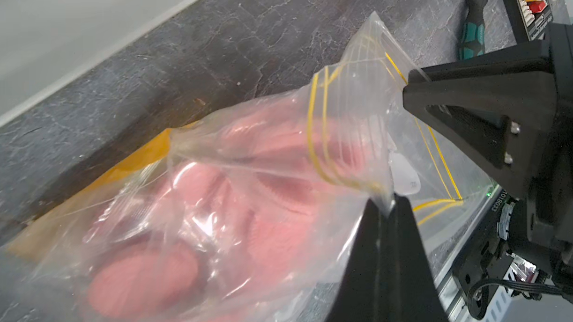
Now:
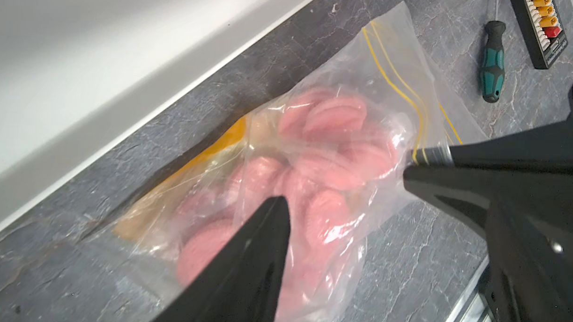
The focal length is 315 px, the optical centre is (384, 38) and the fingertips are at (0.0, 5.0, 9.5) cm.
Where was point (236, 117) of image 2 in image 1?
[170, 96]
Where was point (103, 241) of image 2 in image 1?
out of view
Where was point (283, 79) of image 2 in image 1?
[229, 52]
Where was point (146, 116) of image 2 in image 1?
[51, 84]
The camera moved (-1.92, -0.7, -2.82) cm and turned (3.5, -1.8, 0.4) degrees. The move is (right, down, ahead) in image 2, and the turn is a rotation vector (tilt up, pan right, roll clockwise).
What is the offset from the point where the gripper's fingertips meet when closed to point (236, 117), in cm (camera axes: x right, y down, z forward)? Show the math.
Match in image 1: (170, 96)
Lens distortion: small
Without the rotation = (170, 96) rotated by (-3.5, 1.8, -0.4) degrees = (182, 116)
Disparity in x = 182 - 236 = -54 px
Pixels from centre = 182 - 384 = -202 px
Depth = (focal length × move right - pixels from centre × move ahead) / disparity = (315 × (-1.92) - (-202) × (-2.82)) / (-54) = (-604.8 - 569.64) / (-54) = -1174.44 / (-54) = 21.7 cm
Right of the camera ≈ -10.2 cm
Down from the camera ≈ 5.1 cm
Offset = (right, down, depth) - fingertips = (-10.2, 5.1, 21.7) - (0.0, 5.0, 9.5) = (-10.2, 0.1, 12.2) cm
Is that point where the fingertips would close? no
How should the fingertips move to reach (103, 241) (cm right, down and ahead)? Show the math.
Match in image 1: out of view, so can't triangulate
Depth by eye ≈ 17.5 cm
Right of the camera ≈ -15.6 cm
Down from the camera ≈ 10.6 cm
Offset = (right, down, depth) - fingertips = (-15.6, 10.6, 17.5) - (0.0, 5.0, 9.5) = (-15.6, 5.6, 8.0) cm
Is that point where the fingertips would close? no
